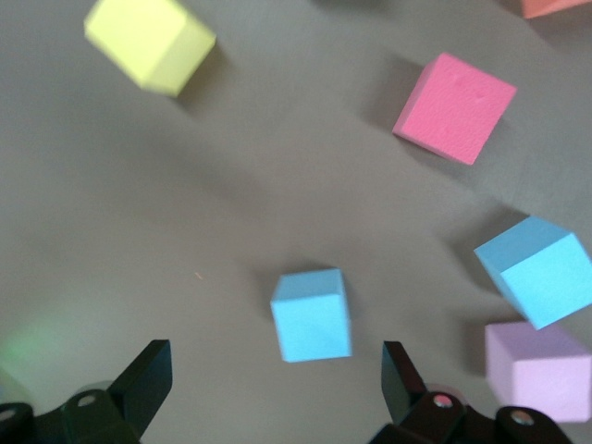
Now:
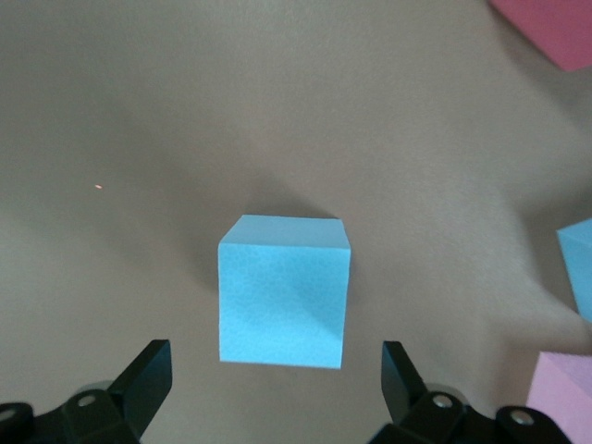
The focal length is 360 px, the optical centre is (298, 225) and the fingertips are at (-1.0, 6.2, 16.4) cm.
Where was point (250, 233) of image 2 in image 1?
[287, 291]
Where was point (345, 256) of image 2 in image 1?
[336, 298]
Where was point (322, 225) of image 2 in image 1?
[327, 275]
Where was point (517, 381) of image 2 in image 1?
[476, 346]
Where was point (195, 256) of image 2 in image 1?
[257, 302]
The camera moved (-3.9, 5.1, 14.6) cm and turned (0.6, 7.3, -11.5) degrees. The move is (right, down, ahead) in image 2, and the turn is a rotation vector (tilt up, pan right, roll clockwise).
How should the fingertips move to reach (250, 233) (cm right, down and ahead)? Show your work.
Match in image 1: (287, 291)
Lens distortion: small
With the camera's turn undone = (287, 291) rotated by (-0.6, -7.3, 11.5) degrees = (227, 288)
Disparity in y = 288 - 233 = 55 px
Pixels from centre = 288 - 225 = 63 px
Depth = (focal length * move down - pixels from centre * move ahead) / disparity = (360 * 5.1 - 63 * 14.6) / 55 = (1836 - 919.8) / 55 = 916.2 / 55 = 16.7 cm
Right of the camera = (x - centre x) * depth / focal length = (250 - 298) * 16.7 / 360 = -2.2 cm
Down from the camera = (y - centre y) * depth / focal length = (233 - 225) * 16.7 / 360 = 0.4 cm
From the fingertips = (right, down, depth) - fingertips = (-2.2, 0.4, 16.7) - (-1.0, 6.2, 16.4) = (-1.2, -5.8, 0.3) cm
Is that point where the fingertips would close? no
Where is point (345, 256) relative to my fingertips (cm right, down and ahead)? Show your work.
Match in image 1: (336, 298)
Lens distortion: small
With the camera's turn undone = (336, 298) rotated by (-0.6, -7.3, 11.5) degrees = (275, 303)
Disparity in x = 275 - 345 = -70 px
Pixels from centre = 275 - 298 = -23 px
Depth = (focal length * move right - pixels from centre * move ahead) / disparity = (360 * (-3.9) - (-23) * 14.6) / (-70) = (-1404 - (-335.8)) / (-70) = -1068.2 / (-70) = 15.3 cm
Right of the camera = (x - centre x) * depth / focal length = (345 - 298) * 15.3 / 360 = 2.0 cm
Down from the camera = (y - centre y) * depth / focal length = (256 - 225) * 15.3 / 360 = 1.3 cm
From the fingertips = (right, down, depth) - fingertips = (2.0, 1.3, 15.3) - (-1.0, 6.2, 16.4) = (3.0, -4.9, -1.1) cm
Is that point where the fingertips would close? no
